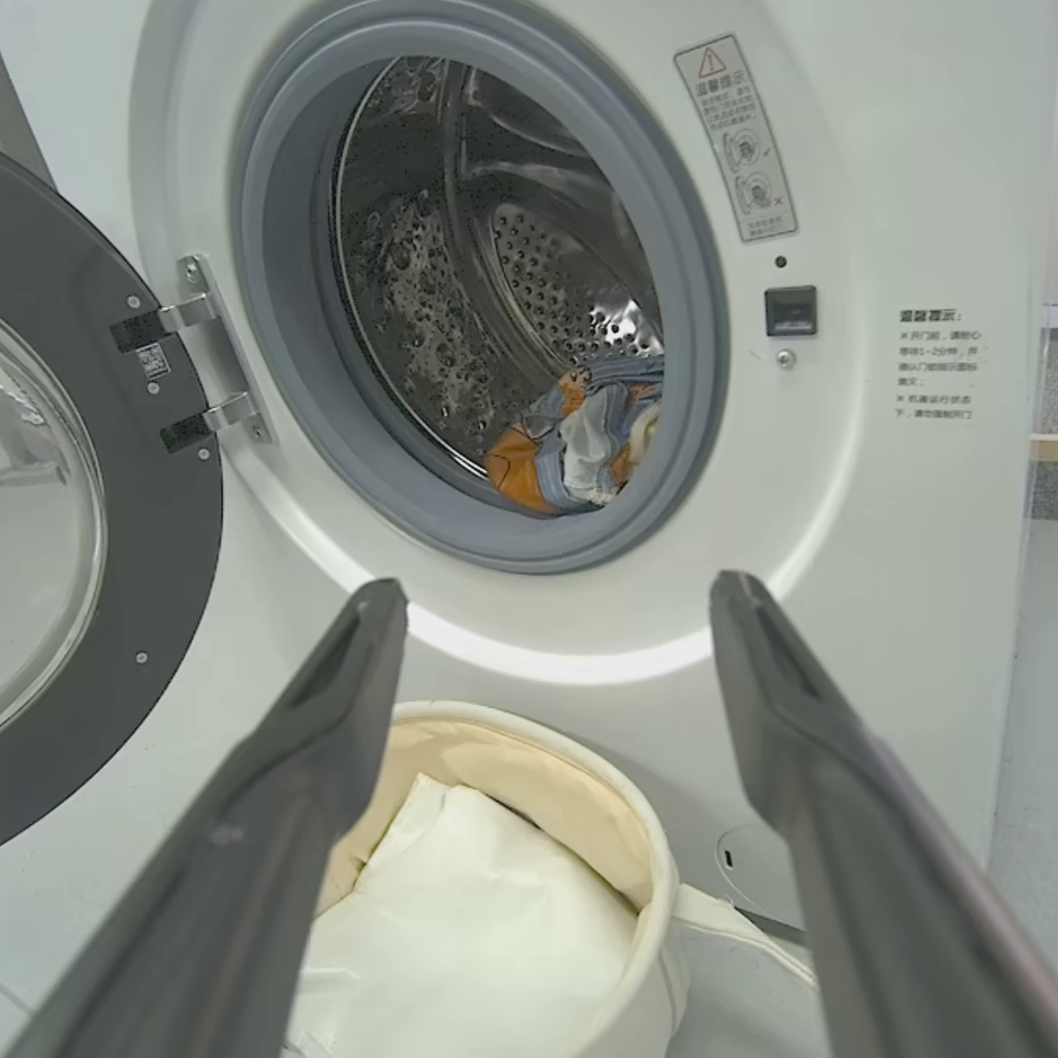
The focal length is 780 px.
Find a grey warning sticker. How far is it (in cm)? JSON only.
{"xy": [711, 66], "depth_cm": 32.2}
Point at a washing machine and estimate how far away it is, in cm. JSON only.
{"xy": [474, 168], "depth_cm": 79.1}
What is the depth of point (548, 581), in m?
0.538
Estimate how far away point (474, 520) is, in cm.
56.9
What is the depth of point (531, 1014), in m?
0.482
